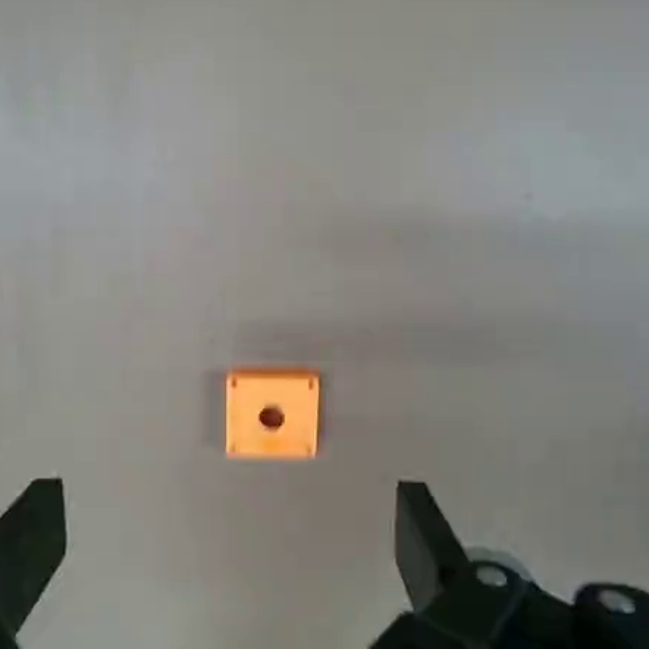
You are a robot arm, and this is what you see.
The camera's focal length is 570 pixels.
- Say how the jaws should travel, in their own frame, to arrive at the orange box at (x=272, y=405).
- right 1.0 cm; down 7.7 cm; forward 32.2 cm
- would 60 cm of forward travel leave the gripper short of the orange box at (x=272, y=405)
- no
